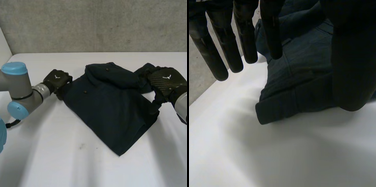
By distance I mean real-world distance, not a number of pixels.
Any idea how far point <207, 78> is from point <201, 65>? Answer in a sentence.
Taking depth into account, point <207, 78> and point <201, 65> are 0.042 m apart.
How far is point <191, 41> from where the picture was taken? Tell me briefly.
Along the camera's viewing axis, point <191, 41> is 0.428 m out.
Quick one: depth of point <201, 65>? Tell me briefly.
The camera sees point <201, 65> at a depth of 0.448 m.
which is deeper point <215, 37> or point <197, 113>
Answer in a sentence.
Between point <215, 37> and point <197, 113>, the greater distance from the camera belongs to point <215, 37>.
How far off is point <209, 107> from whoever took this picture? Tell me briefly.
The distance from the camera to point <209, 107> is 0.340 m.
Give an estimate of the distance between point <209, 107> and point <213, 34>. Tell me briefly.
Going straight from point <209, 107> to point <213, 34> covers 0.255 m.
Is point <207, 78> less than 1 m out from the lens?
yes
